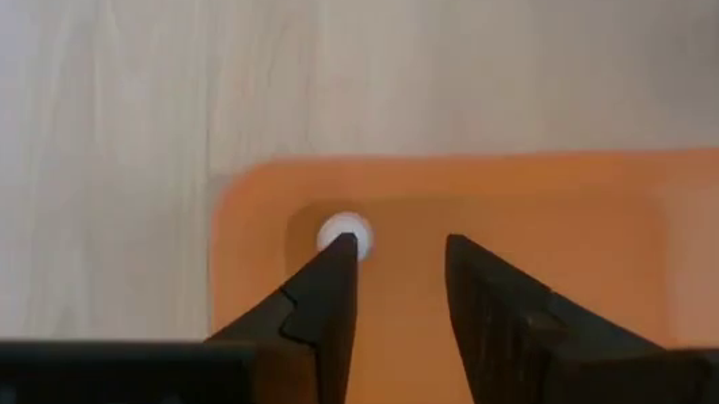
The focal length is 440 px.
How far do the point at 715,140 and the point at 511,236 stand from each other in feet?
0.346

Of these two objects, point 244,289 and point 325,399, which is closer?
point 325,399

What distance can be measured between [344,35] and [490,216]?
0.328 ft

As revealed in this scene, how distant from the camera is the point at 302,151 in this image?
0.607 feet

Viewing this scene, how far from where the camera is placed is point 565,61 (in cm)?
19.2

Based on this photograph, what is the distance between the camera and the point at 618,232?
0.191 metres

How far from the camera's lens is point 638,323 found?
19.0 centimetres

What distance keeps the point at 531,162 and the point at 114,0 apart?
19.1 cm

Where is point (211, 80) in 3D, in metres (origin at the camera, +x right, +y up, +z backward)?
(-0.062, 0.051, -0.184)

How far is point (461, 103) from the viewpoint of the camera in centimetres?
18.9

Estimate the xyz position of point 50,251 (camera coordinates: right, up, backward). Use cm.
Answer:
(-12.6, -2.0, -17.8)

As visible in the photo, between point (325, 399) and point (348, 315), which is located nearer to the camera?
point (325, 399)

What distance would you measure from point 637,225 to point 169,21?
221 millimetres

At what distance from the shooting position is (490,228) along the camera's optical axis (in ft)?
0.617

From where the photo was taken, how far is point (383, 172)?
0.612 feet

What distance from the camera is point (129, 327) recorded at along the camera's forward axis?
7.04 inches

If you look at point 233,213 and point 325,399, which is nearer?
point 325,399

